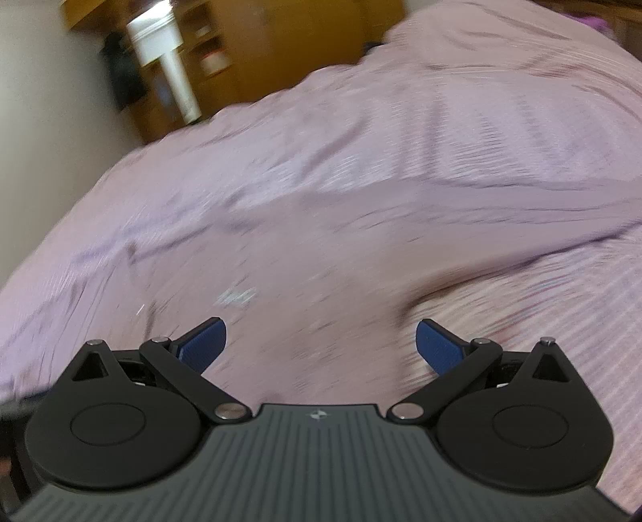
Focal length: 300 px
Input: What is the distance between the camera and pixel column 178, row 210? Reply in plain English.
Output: Roughly 462 millimeters.
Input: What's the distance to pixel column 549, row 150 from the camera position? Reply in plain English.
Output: The camera is 285 millimeters from pixel column 549, row 150.
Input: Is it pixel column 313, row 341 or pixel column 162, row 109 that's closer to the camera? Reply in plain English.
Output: Pixel column 313, row 341 is nearer the lens.
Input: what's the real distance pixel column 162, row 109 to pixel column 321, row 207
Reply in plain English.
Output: Just about 3238 millimeters.
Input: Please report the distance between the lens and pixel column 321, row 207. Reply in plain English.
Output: 330 millimeters from the camera.
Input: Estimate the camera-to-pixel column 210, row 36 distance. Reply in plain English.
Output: Approximately 2276 millimeters.
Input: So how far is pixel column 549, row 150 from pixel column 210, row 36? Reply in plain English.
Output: Roughly 3186 millimeters.
